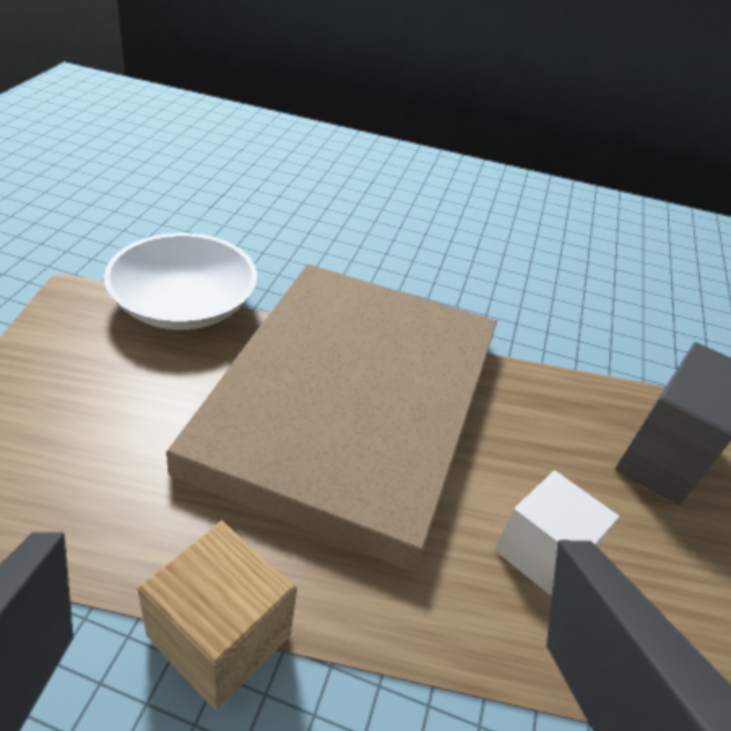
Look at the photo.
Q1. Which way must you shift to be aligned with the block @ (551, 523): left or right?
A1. right

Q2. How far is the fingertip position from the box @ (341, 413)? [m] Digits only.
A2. 0.241

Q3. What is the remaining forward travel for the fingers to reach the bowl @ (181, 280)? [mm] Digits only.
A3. 358

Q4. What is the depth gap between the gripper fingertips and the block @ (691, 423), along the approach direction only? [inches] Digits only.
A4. 8.3

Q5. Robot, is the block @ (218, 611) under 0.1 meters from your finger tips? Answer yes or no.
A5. no

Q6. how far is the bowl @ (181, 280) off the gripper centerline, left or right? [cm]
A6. 9.2 to the left

